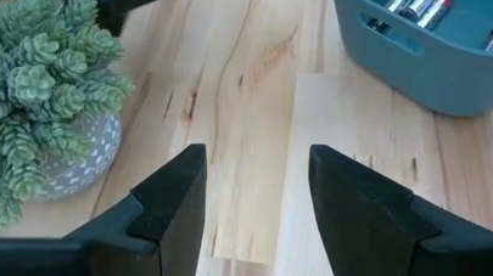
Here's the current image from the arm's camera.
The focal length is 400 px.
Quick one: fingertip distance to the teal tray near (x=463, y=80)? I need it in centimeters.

17.0

